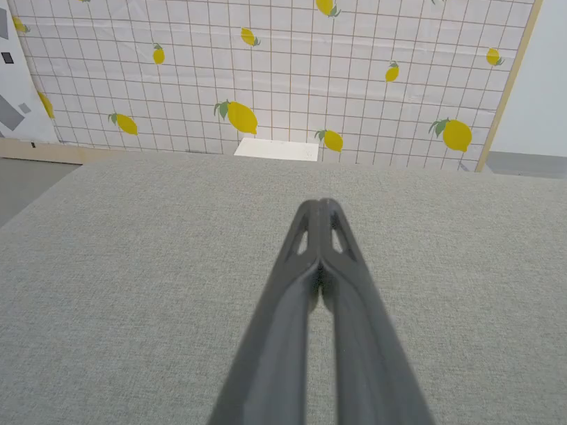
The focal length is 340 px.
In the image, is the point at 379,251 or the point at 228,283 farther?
the point at 379,251

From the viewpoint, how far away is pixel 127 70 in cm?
90.8

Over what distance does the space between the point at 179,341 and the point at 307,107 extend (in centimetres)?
77.3

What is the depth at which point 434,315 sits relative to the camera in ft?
0.830

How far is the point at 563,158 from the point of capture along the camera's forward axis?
108.4 cm

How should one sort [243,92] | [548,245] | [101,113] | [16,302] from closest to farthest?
[16,302]
[548,245]
[243,92]
[101,113]

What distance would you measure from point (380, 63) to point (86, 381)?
841 millimetres

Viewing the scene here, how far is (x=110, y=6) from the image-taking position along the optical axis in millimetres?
808

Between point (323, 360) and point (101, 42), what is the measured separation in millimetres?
976

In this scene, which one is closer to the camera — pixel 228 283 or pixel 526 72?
pixel 228 283

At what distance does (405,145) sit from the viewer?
93.4 centimetres

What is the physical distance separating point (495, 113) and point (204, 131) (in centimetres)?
80.9

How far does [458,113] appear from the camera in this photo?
2.814 ft

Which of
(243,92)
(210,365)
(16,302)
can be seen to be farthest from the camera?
(243,92)

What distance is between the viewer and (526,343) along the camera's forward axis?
233mm

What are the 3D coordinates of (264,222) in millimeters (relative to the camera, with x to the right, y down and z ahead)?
(-19, 9, 343)

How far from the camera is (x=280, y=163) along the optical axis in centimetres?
44.9

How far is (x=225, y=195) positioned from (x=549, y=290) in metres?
0.320

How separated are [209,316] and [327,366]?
0.093 meters

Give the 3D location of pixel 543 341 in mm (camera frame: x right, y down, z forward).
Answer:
(185, 93, 233)

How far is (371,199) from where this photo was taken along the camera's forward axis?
375 millimetres

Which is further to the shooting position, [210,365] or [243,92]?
[243,92]

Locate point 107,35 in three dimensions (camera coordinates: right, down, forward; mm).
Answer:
(-453, -454, 855)
